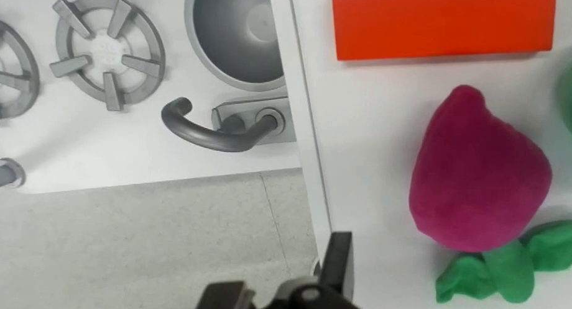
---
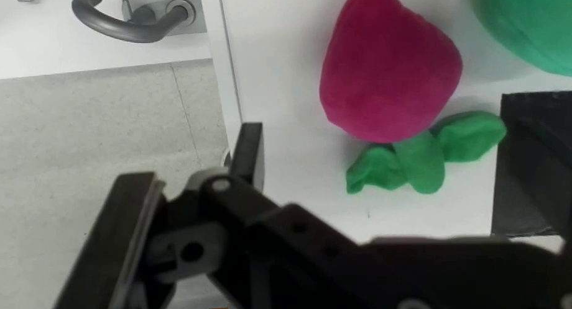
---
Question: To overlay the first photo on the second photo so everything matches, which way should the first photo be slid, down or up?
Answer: up

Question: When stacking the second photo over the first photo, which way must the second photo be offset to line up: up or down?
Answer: down

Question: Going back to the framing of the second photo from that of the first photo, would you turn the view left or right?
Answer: right

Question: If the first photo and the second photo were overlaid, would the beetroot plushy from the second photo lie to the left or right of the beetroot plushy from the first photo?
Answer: left

